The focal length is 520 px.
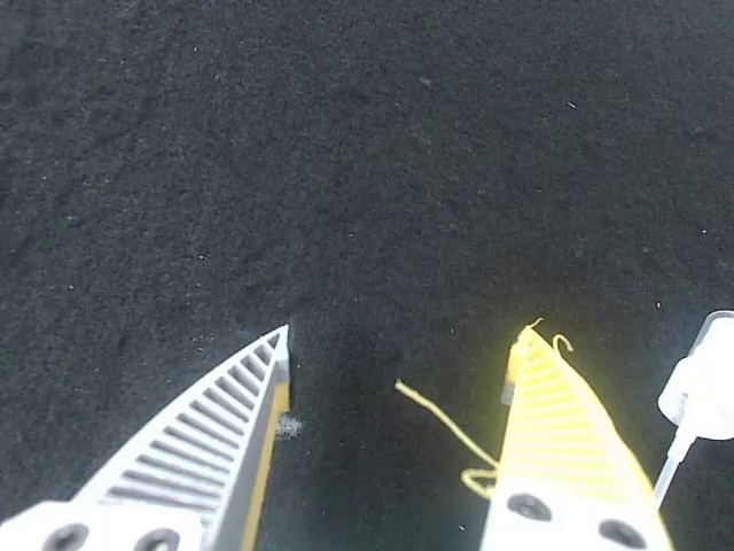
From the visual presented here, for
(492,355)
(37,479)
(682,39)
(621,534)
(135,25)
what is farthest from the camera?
(682,39)

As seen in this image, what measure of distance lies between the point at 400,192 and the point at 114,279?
10.6 cm

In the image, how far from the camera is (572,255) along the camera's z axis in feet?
0.652

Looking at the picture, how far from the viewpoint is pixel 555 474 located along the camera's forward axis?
0.089m

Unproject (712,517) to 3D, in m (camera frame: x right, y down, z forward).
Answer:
(0.115, 0.080, 0.166)

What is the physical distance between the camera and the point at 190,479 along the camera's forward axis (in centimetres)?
8.0

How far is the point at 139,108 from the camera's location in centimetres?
19.8

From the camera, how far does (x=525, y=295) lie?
0.621ft

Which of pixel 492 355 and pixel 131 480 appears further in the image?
pixel 492 355

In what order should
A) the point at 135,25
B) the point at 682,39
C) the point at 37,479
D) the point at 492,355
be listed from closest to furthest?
1. the point at 37,479
2. the point at 492,355
3. the point at 135,25
4. the point at 682,39

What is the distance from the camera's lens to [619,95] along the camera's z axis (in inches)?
9.28

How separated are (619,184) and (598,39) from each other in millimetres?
83

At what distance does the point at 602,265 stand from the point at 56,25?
0.766ft

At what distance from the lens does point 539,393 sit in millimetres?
112

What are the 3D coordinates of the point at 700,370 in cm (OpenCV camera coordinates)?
(11.7, 3.4, 17.6)

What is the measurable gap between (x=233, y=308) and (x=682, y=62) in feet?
0.794

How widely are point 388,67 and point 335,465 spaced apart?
0.528 feet

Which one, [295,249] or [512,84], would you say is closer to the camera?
[295,249]

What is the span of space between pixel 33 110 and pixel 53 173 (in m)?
0.029

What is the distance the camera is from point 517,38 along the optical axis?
0.243 meters

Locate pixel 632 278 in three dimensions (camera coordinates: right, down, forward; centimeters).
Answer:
(10.5, 0.4, 19.8)

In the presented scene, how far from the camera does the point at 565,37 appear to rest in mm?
248
